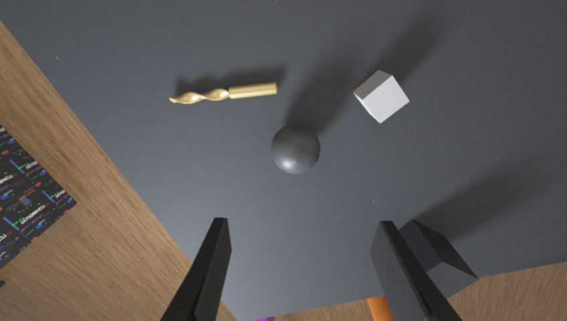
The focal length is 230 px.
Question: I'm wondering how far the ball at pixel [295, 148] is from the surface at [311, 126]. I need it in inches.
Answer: Approximately 1.7 in

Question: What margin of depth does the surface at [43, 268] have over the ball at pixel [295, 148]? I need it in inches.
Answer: Approximately 54.1 in

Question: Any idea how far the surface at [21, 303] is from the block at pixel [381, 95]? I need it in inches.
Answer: Approximately 112.0 in

